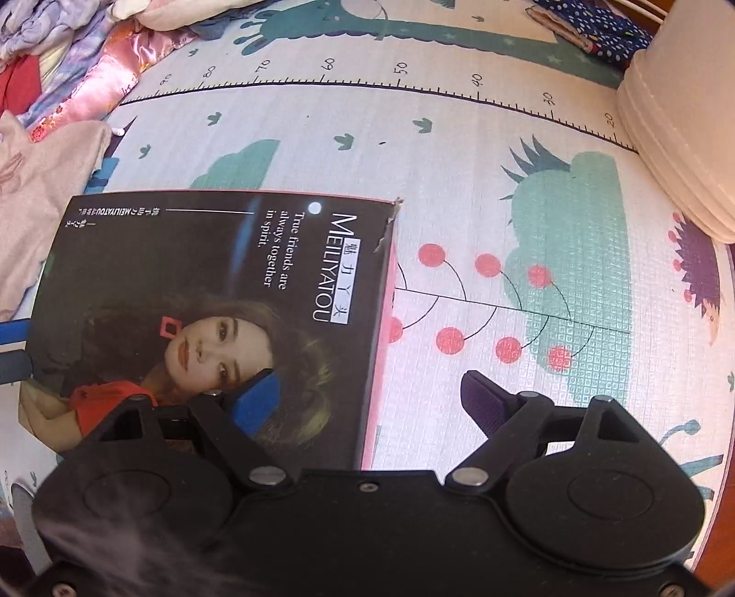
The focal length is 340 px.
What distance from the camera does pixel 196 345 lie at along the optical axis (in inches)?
6.92

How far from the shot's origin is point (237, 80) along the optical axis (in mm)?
401

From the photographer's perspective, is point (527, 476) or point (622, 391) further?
point (622, 391)

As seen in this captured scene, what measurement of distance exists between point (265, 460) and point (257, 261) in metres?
0.143

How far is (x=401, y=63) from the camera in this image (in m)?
0.386

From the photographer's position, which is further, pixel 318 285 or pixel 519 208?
pixel 519 208

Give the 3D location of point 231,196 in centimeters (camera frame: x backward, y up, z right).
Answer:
(-19.9, 6.4, -8.8)

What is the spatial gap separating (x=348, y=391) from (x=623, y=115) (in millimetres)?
514

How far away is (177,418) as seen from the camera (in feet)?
0.260

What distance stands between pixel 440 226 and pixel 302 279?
6.89 inches

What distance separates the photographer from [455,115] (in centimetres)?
35.1

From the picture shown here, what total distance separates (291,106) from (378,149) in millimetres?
137

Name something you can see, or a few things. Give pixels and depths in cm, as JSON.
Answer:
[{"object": "patterned play mat", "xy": [505, 183], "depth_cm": 32.2}]

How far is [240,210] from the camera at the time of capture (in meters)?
0.196

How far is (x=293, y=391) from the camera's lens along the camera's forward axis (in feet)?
0.550

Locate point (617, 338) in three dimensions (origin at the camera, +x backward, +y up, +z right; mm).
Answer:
(-270, -41, 244)

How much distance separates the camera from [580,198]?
0.313 metres
